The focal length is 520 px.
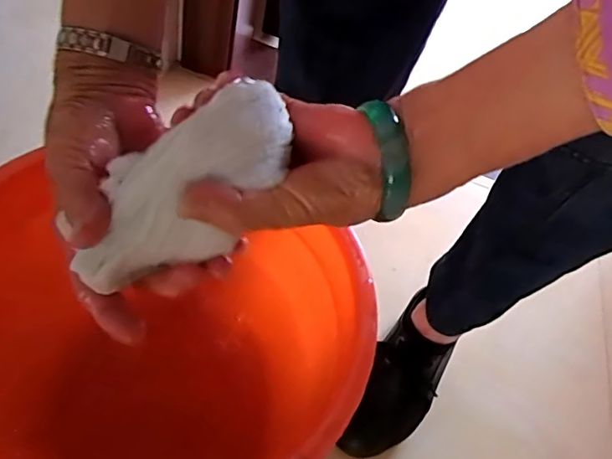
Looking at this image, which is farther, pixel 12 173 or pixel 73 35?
pixel 12 173

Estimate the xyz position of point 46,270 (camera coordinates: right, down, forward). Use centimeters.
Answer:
(-21.0, 3.3, 41.9)

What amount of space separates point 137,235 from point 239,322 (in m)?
0.250

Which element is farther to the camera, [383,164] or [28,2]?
[28,2]

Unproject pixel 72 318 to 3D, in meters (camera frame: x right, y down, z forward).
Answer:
(-0.198, 0.076, 0.440)

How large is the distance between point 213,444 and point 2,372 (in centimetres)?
19.6

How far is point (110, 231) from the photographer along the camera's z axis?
247 millimetres

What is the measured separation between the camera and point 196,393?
1.574ft

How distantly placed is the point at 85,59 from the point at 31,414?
273 mm

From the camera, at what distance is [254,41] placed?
3.097ft

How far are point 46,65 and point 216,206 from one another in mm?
386

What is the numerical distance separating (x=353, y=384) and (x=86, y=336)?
0.248 meters

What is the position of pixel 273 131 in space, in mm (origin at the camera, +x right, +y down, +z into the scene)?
(-16, -48, 254)

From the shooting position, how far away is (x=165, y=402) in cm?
46.6

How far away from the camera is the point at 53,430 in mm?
407

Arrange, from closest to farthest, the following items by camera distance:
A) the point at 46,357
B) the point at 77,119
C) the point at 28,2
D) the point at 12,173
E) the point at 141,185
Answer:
the point at 141,185
the point at 77,119
the point at 12,173
the point at 46,357
the point at 28,2

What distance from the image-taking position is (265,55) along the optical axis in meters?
0.957

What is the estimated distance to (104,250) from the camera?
0.822ft

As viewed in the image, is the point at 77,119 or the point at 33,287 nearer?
the point at 77,119

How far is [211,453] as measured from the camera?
0.482 meters

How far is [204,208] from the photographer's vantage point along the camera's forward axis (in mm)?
239

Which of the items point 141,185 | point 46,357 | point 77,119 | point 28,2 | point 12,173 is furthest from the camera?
point 28,2

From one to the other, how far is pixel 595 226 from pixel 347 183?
0.231 meters
